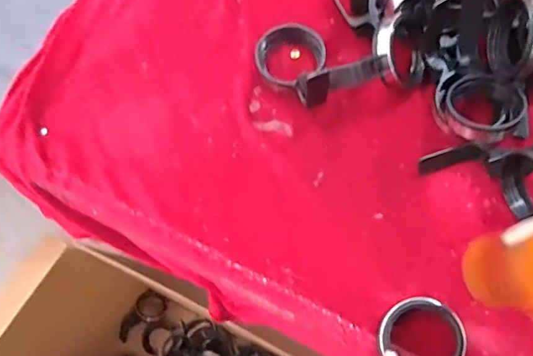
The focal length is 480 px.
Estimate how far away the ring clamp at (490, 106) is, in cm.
46.8
